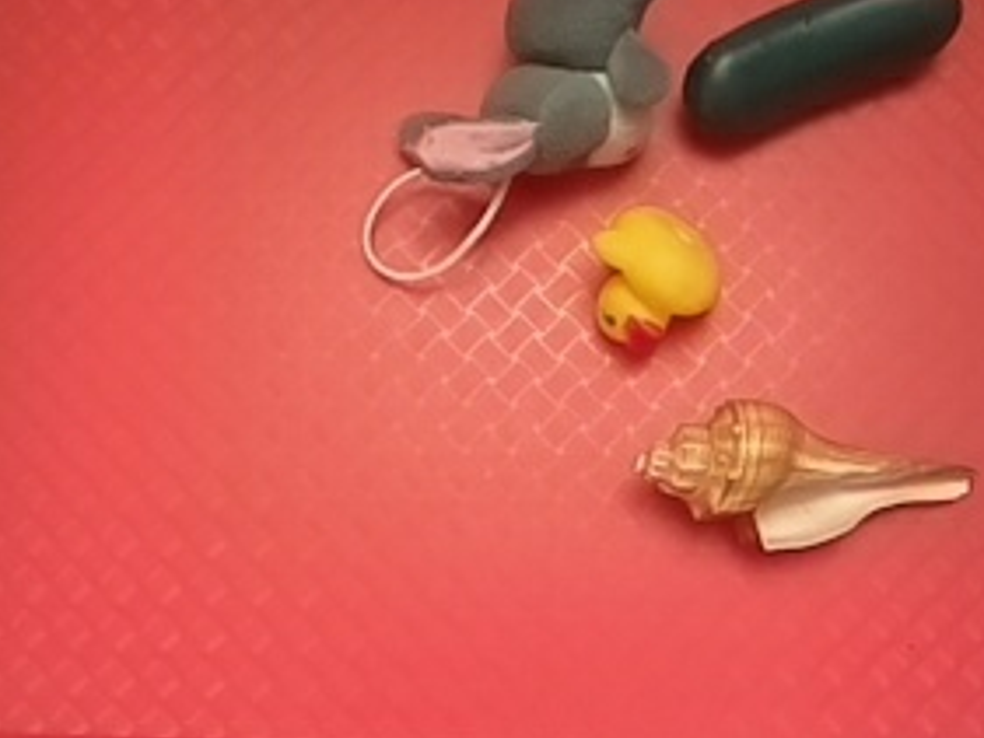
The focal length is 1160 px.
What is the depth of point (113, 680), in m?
0.317
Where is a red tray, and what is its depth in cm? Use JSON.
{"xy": [40, 330], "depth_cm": 32.8}
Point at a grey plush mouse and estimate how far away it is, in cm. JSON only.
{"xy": [562, 78], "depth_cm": 29.1}
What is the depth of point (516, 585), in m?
0.312
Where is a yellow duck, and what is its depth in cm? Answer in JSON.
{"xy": [653, 271], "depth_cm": 29.6}
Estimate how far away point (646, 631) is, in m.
0.308
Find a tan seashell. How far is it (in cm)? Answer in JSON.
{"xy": [786, 473], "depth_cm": 28.9}
